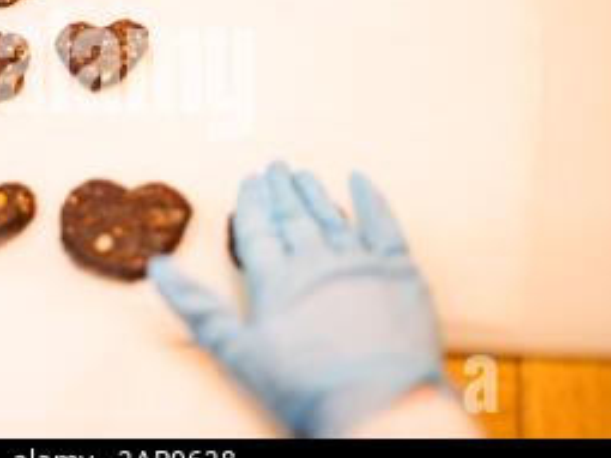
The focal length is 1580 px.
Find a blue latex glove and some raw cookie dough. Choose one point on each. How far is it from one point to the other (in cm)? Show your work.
Blue latex glove: pixel (317, 305), depth ≈ 92.4 cm
Raw cookie dough: pixel (123, 226), depth ≈ 100.0 cm
Offset across the image ≈ 12.1 cm
Depth offset = 100.0 - 92.4 = 7.6 cm
Total distance = √(offset across the image² + depth offset²) = √(12.1² + 7.6²) = 14.3 cm
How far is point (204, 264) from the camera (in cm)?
99.2
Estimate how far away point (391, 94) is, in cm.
107.3
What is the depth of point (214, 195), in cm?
103.0
